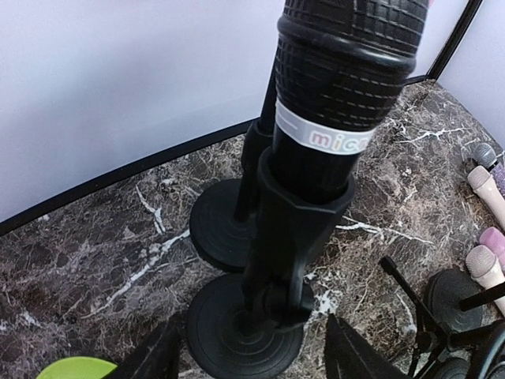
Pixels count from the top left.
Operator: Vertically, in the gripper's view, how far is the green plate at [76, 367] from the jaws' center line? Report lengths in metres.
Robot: Down by 0.134 meters.
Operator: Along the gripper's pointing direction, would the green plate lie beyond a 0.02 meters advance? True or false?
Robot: True.
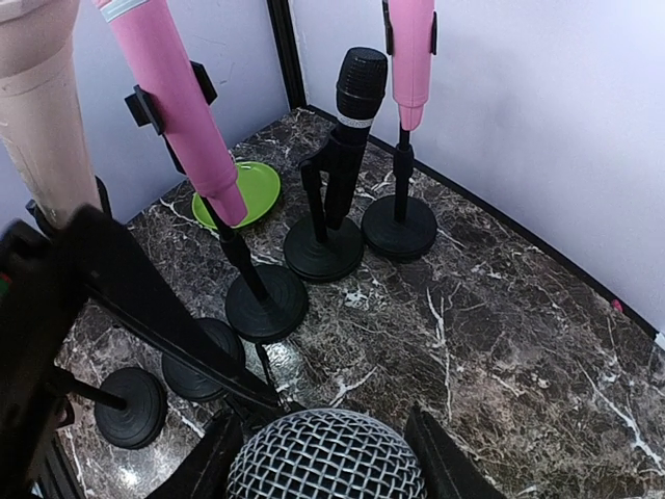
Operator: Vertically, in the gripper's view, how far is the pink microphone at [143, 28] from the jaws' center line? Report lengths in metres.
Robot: Up by 0.130 meters.
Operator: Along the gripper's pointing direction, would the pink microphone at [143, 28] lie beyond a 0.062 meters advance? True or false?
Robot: True.
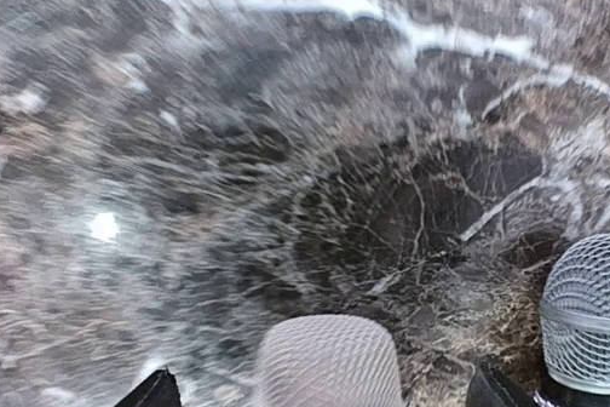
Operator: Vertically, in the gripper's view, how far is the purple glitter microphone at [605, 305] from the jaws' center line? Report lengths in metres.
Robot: Up by 0.010 meters.
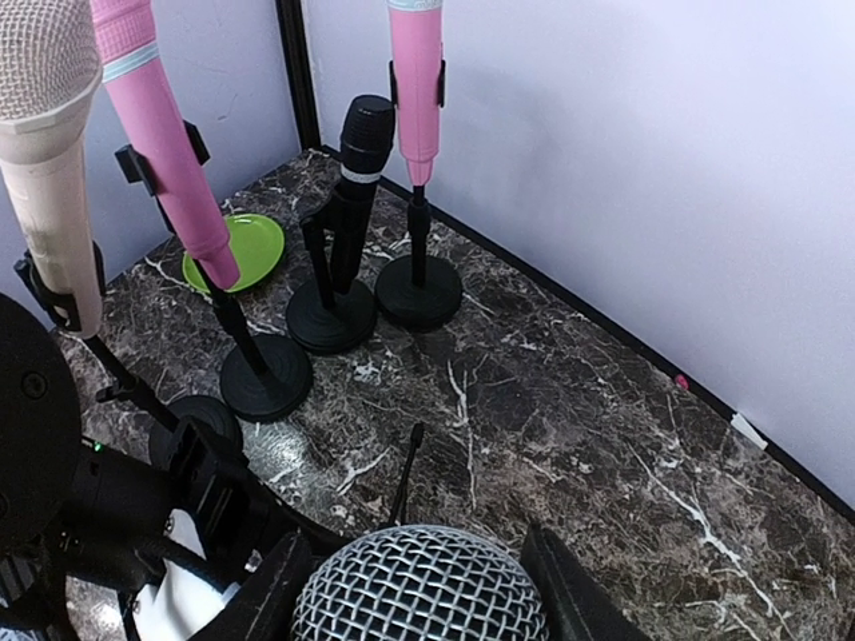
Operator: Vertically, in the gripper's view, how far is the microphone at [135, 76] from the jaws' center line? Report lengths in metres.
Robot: Up by 0.123 meters.
